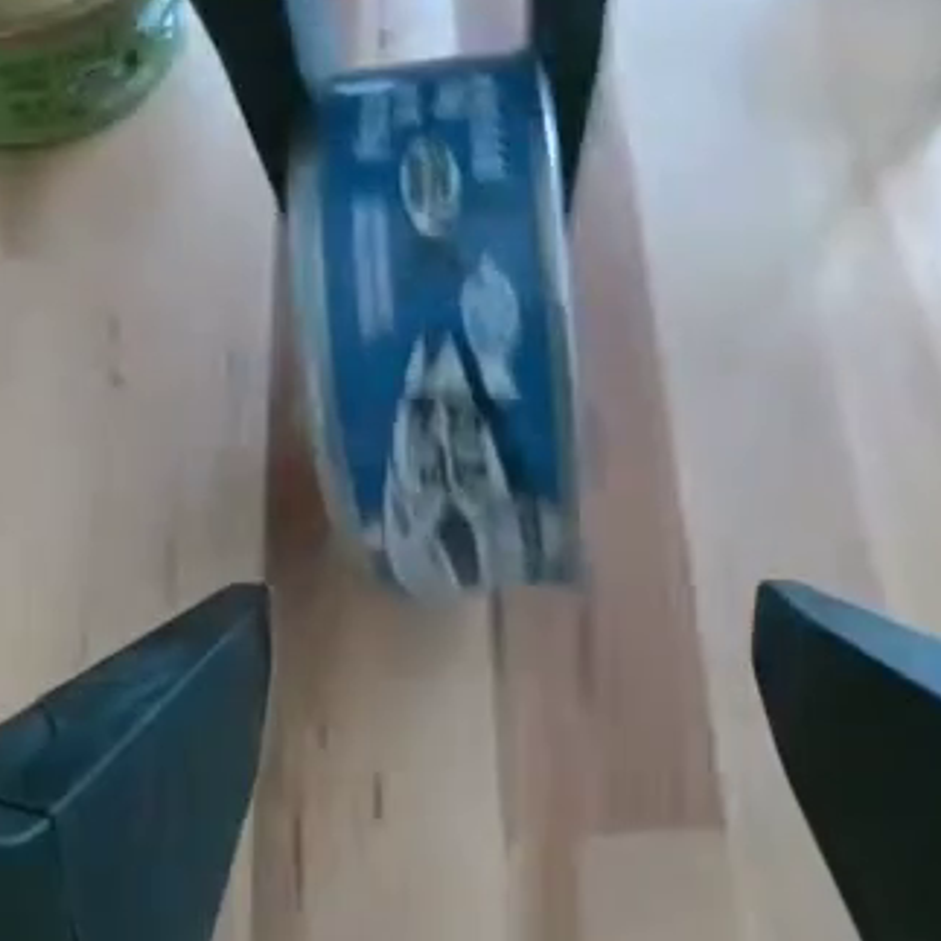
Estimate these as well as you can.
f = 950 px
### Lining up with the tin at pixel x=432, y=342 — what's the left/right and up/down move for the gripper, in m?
Left 0.011 meters, then up 0.027 meters.

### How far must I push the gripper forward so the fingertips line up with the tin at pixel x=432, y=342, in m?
0.022 meters.

